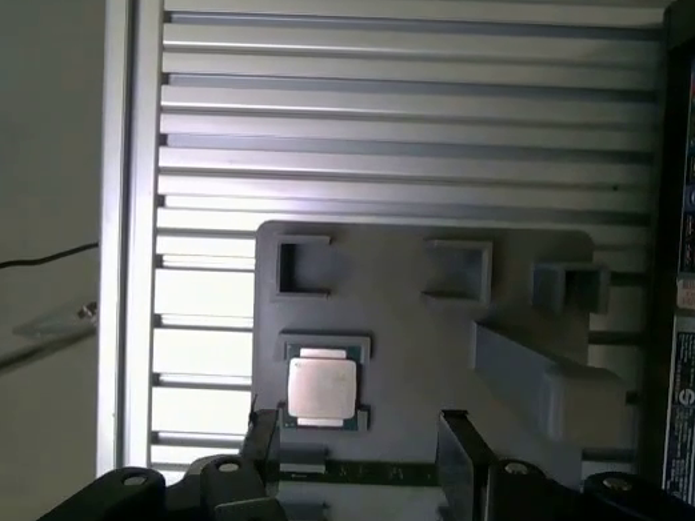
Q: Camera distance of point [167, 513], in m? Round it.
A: 0.10 m
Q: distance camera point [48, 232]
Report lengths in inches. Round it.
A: 46 in
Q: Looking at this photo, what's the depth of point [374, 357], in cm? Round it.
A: 34 cm
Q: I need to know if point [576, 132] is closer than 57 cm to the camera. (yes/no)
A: yes
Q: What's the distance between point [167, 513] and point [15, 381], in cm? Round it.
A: 131 cm
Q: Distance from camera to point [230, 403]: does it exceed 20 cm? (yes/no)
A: yes
